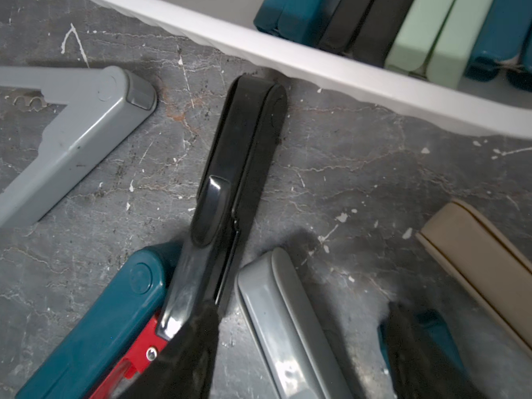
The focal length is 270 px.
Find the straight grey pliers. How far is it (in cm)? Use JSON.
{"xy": [280, 318], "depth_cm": 13.2}
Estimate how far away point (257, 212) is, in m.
0.172
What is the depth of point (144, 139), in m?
0.197
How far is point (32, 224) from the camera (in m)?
0.205
